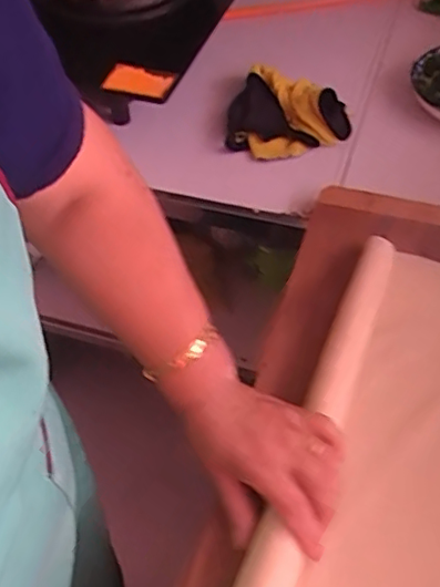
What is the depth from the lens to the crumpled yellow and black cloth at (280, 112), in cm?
78.5
